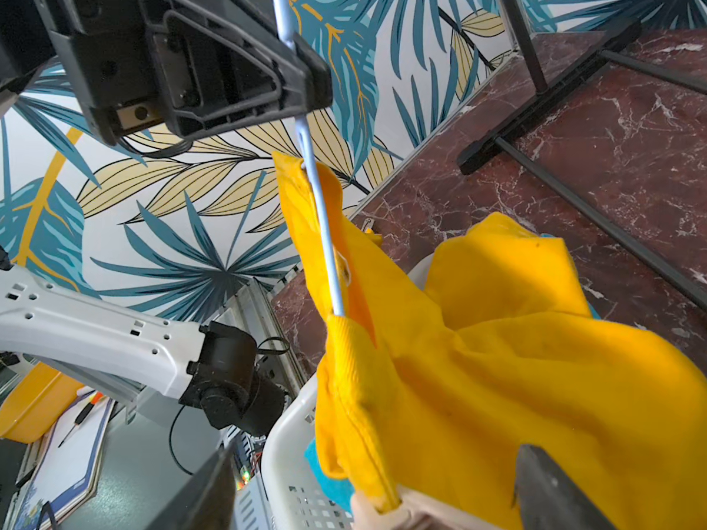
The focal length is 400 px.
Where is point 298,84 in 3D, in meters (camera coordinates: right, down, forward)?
(-0.020, -0.061, 0.141)

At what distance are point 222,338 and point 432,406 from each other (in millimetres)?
294

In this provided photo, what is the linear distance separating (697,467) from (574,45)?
2.217ft

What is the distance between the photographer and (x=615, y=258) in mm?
400

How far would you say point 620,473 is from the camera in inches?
7.57

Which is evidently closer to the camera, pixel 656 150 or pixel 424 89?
pixel 656 150

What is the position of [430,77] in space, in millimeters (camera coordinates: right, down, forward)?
(157, -353, 775)

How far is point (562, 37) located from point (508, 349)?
0.66 m

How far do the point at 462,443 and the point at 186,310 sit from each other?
674 millimetres

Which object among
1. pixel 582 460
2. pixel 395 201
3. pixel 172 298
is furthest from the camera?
pixel 172 298

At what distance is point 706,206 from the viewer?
0.37 m

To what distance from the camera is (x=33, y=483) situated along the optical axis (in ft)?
2.59

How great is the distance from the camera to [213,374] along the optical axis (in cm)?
42.5

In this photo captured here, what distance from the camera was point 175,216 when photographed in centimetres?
69.7

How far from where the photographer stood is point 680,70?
0.49m

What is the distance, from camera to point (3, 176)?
22.94 inches

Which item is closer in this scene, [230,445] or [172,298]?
[230,445]

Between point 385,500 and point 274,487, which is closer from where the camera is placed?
point 385,500

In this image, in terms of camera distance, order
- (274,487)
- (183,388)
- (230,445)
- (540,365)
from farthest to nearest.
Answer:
(230,445)
(183,388)
(274,487)
(540,365)

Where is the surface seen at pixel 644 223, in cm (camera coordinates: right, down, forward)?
(30.8, -4.1, 40.2)

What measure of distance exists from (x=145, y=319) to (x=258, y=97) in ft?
1.08

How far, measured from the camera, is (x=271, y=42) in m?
0.14

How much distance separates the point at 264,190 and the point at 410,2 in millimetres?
418
